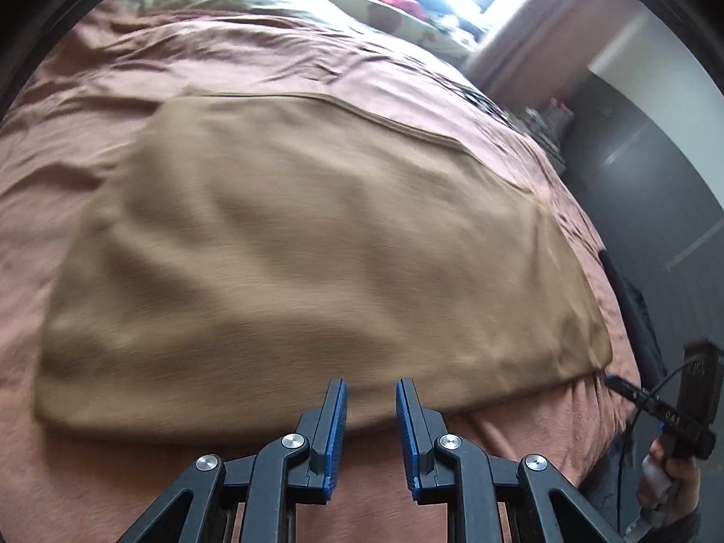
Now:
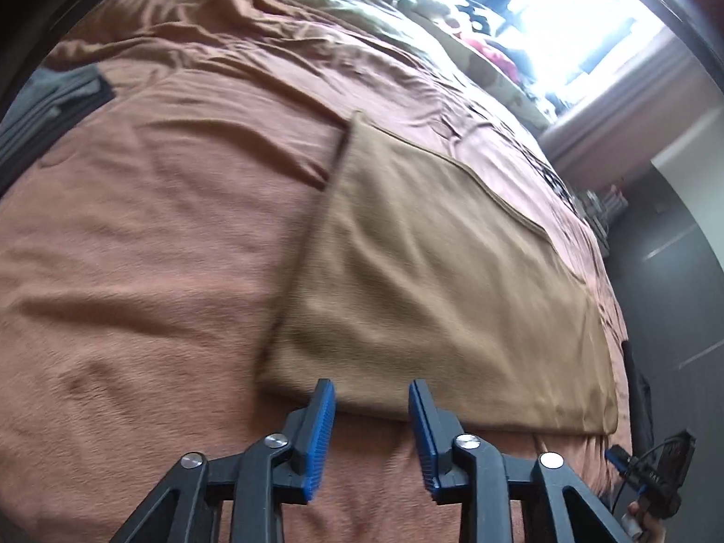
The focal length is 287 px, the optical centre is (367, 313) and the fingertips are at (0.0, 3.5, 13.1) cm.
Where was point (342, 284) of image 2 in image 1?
[93, 288]
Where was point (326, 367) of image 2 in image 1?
[79, 392]
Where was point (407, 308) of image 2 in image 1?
[170, 289]
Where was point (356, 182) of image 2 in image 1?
[134, 164]
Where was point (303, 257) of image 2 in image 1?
[61, 273]
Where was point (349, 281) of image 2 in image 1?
[101, 281]
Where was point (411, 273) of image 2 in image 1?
[191, 239]
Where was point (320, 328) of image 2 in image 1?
[65, 347]
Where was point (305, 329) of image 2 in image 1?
[50, 352]
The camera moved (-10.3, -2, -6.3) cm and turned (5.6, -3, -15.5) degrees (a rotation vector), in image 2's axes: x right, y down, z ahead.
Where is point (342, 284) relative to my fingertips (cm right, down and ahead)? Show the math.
Same point in image 1: (93, 288)
Lens distortion: too large to triangulate
Depth ≈ 16.2 cm
Right of the camera = (x - centre x) · depth / focal length = (342 - 367) · 16.2 / 287 = -1.4 cm
Down from the camera = (y - centre y) · depth / focal length = (284 - 313) · 16.2 / 287 = -1.6 cm
From the fingertips = (right, down, depth) - fingertips = (-1.4, -1.6, 16.2) - (0.0, 3.5, 13.1) = (-1.4, -5.1, 3.1) cm
If I closed now, would that point be between the fingertips? no
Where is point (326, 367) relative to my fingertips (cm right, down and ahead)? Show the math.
Same point in image 1: (79, 392)
Lens distortion: too large to triangulate
Depth ≈ 13.8 cm
Right of the camera = (x - centre x) · depth / focal length = (326 - 367) · 13.8 / 287 = -2.0 cm
Down from the camera = (y - centre y) · depth / focal length = (367 - 313) · 13.8 / 287 = 2.6 cm
From the fingertips = (right, down, depth) - fingertips = (-2.0, 2.6, 13.8) - (0.0, 3.5, 13.1) = (-2.0, -0.9, 0.7) cm
If I closed now, would that point be between the fingertips? maybe
